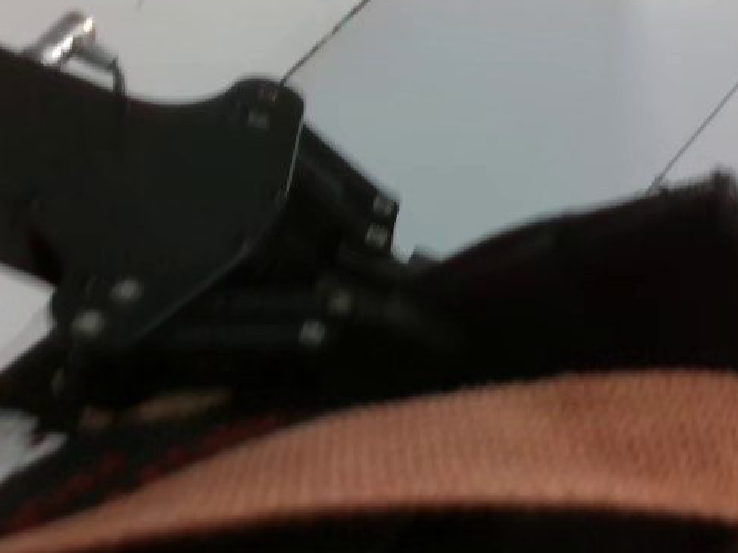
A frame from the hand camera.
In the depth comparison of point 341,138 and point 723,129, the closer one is point 723,129.
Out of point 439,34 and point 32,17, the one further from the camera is point 439,34.
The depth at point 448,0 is 86.0 centimeters.
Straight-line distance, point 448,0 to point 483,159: 21.0 centimeters.
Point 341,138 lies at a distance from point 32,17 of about 25.7 centimeters.
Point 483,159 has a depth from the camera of 73.0 centimeters.
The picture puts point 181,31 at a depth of 78.7 centimeters.
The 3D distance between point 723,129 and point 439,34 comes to 28.2 centimeters.
